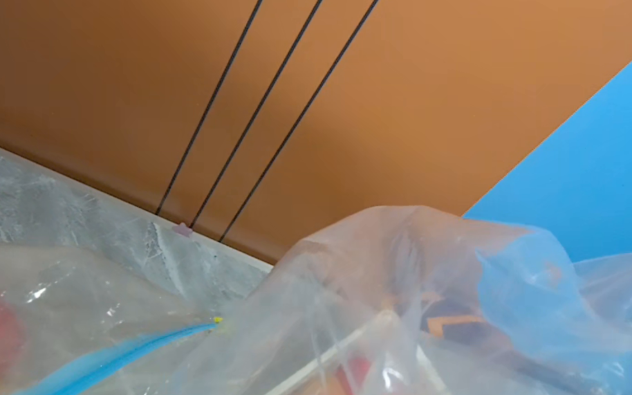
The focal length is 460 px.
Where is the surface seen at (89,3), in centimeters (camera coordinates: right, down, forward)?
(-17.3, -14.3, 40.1)

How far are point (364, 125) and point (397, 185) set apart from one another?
0.254ft

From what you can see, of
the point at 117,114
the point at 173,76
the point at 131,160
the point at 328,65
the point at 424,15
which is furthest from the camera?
the point at 131,160

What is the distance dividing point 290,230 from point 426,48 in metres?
0.258

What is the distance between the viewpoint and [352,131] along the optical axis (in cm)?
44.8

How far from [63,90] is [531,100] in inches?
16.62

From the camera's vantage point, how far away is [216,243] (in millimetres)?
539

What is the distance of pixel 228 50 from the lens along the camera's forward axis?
41.2 centimetres

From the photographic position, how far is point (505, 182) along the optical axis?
46.5cm

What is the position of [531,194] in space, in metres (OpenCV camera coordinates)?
(0.234, -0.004, 0.472)

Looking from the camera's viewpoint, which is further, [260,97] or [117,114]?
[117,114]

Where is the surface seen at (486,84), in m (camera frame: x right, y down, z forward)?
(0.153, -0.095, 0.395)

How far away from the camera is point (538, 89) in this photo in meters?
0.389

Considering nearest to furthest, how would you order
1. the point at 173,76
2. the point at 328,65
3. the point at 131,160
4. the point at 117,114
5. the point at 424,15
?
the point at 424,15 < the point at 328,65 < the point at 173,76 < the point at 117,114 < the point at 131,160

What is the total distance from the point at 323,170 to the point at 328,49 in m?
0.127

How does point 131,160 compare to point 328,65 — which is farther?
point 131,160

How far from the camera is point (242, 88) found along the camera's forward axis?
0.436m

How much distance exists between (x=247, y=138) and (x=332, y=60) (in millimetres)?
119

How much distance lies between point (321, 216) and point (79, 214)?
9.14 inches

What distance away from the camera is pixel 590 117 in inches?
15.85

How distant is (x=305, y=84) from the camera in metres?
0.424

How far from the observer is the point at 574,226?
1.620ft

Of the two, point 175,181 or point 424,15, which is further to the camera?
point 175,181
